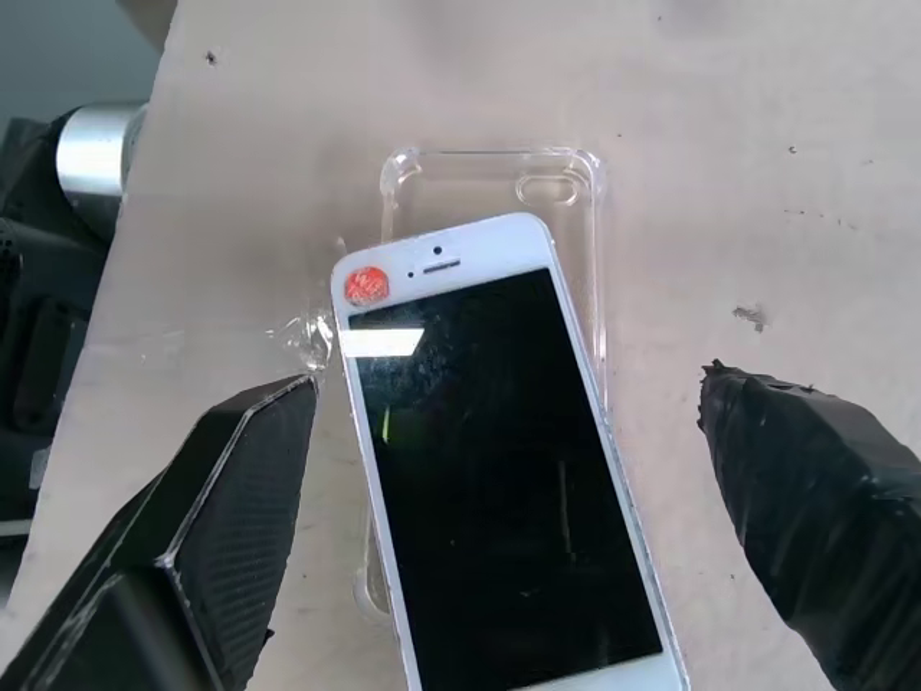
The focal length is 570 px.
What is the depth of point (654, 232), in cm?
15.8
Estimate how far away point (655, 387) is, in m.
0.147
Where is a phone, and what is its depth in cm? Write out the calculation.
Pixel: (504, 461)
Opposite edges: (373, 506), (609, 449)
Span in the image = √((609 - 373)² + (506 - 449)²) = 243 px
Actual span ≈ 5.5 cm
Distance from the camera = focal length · actual span / span in the image = 570 · 5.5 / 243 = 12.9 cm
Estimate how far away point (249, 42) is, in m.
0.176
